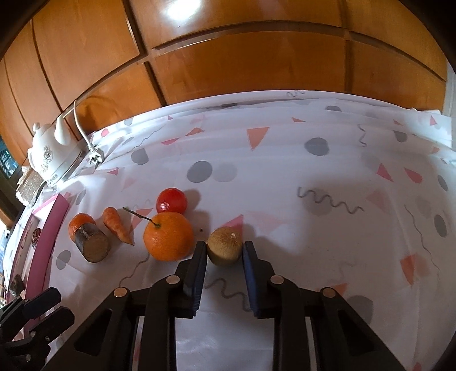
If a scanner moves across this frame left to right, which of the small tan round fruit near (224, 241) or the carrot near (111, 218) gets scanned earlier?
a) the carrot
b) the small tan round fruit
a)
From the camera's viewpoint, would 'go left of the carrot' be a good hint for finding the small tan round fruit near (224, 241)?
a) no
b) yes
a)
